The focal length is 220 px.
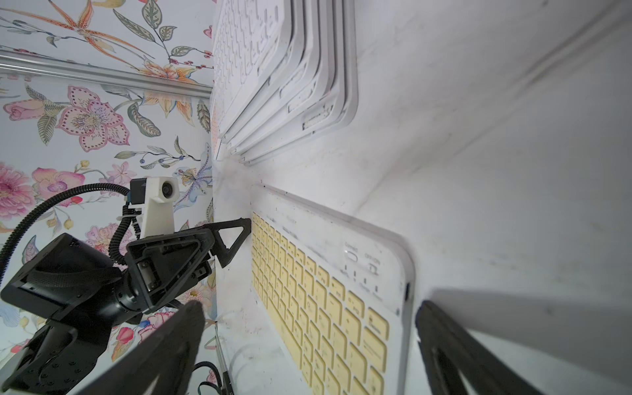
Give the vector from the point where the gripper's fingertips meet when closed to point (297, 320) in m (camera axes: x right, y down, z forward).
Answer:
(-0.011, 0.051, 0.090)

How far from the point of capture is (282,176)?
0.732 feet

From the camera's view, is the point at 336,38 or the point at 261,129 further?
the point at 261,129

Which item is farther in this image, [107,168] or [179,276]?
[107,168]

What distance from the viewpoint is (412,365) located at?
4.03 inches

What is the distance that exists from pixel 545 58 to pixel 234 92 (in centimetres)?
21.4

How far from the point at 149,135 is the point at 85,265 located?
550 millimetres

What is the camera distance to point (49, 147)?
0.57 m

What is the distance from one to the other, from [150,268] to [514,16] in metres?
0.29

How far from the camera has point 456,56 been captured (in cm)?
8.3

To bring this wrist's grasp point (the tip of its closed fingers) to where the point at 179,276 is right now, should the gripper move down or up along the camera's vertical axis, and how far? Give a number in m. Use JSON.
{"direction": "down", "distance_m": 0.027}

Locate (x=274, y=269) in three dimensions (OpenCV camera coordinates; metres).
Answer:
(-0.036, 0.078, 0.230)

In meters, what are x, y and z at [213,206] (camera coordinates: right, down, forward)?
(-0.298, 0.049, 0.692)

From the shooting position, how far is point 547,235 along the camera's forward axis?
6.4 centimetres

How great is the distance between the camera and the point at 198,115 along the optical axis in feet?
2.46

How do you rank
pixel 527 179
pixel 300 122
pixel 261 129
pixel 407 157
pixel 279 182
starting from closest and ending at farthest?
pixel 527 179, pixel 407 157, pixel 300 122, pixel 261 129, pixel 279 182

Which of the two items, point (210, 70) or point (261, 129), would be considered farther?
point (210, 70)

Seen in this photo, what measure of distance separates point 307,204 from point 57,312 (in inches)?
11.16

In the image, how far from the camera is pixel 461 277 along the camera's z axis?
8.4cm

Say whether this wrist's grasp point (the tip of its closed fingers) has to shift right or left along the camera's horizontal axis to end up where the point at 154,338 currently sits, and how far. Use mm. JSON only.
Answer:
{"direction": "left", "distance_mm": 51}

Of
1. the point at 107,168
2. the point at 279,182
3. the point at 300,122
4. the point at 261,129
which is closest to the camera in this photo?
the point at 300,122

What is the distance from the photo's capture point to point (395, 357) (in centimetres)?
10.2

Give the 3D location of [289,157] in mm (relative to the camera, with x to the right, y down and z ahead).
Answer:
(-19, -28, 210)

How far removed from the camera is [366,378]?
0.382 ft

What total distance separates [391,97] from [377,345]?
11.5 centimetres

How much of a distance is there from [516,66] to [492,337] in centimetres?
8.3

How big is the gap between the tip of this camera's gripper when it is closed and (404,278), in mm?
44
